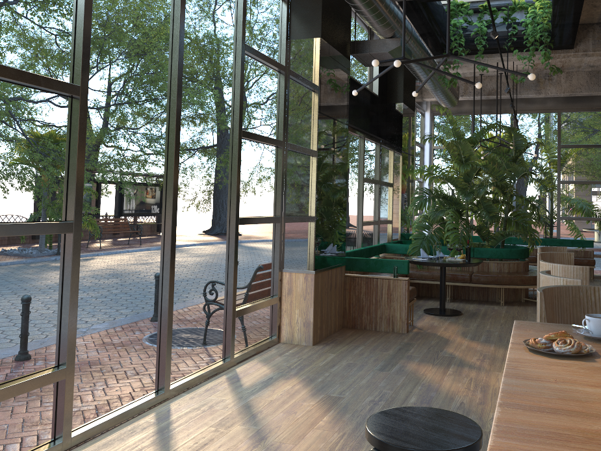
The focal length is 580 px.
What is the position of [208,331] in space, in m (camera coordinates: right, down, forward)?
(-0.78, 0.90, 5.11)

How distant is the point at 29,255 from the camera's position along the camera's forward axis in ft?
11.0

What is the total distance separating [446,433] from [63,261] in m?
2.51

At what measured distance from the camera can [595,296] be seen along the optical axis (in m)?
2.71

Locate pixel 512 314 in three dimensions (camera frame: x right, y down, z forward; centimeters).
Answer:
(300, 125, 808)

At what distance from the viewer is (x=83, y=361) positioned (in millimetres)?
3783

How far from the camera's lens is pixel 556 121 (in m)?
12.6

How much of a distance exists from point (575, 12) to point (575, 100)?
600 centimetres

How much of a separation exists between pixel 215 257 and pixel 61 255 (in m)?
1.73

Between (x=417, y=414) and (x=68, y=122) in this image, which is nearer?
(x=417, y=414)

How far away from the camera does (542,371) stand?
152cm

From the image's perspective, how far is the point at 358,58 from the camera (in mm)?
7089

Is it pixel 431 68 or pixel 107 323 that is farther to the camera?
pixel 431 68

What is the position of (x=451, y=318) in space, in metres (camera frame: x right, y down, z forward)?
(2.03, 1.24, 7.75)

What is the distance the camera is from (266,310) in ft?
20.2

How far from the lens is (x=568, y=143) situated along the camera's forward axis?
12.6 metres

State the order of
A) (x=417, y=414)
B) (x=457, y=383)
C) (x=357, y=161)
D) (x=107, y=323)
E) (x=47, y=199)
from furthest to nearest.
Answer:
(x=357, y=161) → (x=457, y=383) → (x=107, y=323) → (x=47, y=199) → (x=417, y=414)

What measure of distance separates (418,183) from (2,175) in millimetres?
11149

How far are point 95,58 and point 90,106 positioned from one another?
0.31m

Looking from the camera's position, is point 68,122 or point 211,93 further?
point 211,93

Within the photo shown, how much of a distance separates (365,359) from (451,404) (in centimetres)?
135

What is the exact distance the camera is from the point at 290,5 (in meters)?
6.19

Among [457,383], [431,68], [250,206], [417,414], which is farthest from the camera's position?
[250,206]
